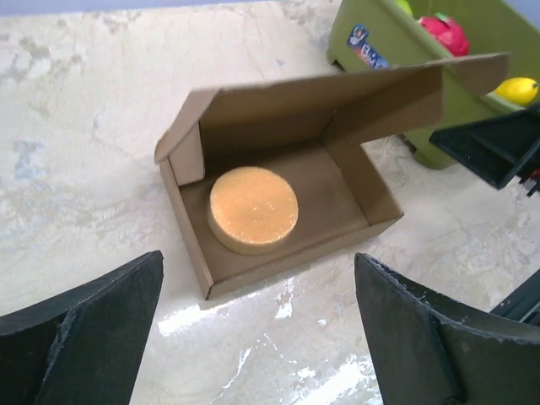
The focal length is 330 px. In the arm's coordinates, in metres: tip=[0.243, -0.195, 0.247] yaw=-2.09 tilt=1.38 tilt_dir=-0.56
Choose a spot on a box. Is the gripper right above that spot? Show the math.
Box: at (302, 128)
Spot straight below the gripper: (211, 338)
Offset right in the picture ≈ 0.099 m
Offset up in the picture ≈ 0.284 m
Picture right, in the arm's axes = (cos(yaw), sin(yaw)) = (cos(-2.09), sin(-2.09)) = (-0.496, -0.868)
Picture up, in the arm's axes = (-sin(yaw), cos(yaw)) = (0.868, -0.496)
Move = offset right × picture right + offset up × picture up = 0.099 × (-0.496, -0.868) + 0.284 × (0.868, -0.496) = (0.197, -0.227) m
Goal = tip + move = (0.243, -0.195) + (0.197, -0.227) = (0.440, -0.422) m
Distance to move = √(0.197² + (-0.227)²) = 0.301 m
Lined up (within 0.02 m)? 0.301 ≥ 0.02, so no
